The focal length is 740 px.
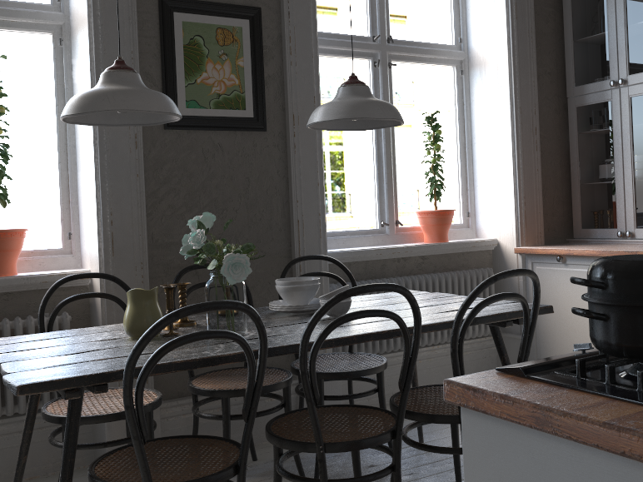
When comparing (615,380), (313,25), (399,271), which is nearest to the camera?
(615,380)

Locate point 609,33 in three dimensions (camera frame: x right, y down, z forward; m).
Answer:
(1.73, -1.25, 4.34)

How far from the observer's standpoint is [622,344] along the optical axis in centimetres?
106

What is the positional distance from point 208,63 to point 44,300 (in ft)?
4.37

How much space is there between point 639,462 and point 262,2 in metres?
3.22

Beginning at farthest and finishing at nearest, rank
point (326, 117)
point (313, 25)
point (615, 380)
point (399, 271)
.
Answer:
point (399, 271) → point (313, 25) → point (326, 117) → point (615, 380)

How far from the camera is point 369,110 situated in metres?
2.67

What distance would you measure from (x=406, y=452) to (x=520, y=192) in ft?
6.15

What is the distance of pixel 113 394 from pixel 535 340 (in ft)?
8.43

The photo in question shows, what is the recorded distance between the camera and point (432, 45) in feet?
15.4

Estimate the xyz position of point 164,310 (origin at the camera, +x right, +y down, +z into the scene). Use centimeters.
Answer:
(-72, 32, 344)

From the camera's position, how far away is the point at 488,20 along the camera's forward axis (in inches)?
181

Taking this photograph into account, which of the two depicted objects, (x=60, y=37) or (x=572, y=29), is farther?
(x=572, y=29)

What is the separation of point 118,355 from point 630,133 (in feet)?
10.9

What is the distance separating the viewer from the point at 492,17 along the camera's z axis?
4.57 meters

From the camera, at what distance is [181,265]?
11.4 ft

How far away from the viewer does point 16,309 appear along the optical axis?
333cm

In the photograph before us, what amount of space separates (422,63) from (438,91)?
4.70 m

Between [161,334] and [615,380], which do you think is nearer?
[615,380]

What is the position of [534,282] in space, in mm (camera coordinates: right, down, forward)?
(704, 137, 2429)

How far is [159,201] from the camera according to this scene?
3.42 meters

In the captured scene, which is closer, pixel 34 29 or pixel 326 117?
pixel 326 117

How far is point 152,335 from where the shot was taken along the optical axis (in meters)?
1.79
